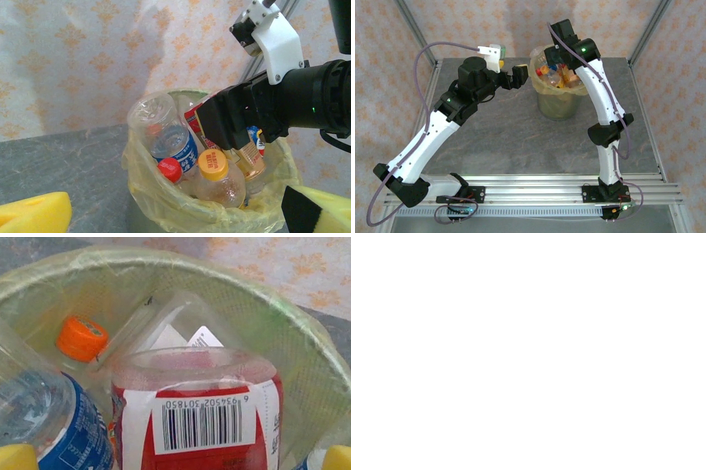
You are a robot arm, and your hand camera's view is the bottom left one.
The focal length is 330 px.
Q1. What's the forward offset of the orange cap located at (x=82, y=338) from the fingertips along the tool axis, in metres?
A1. 0.119 m

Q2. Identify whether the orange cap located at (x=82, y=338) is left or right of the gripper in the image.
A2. Left

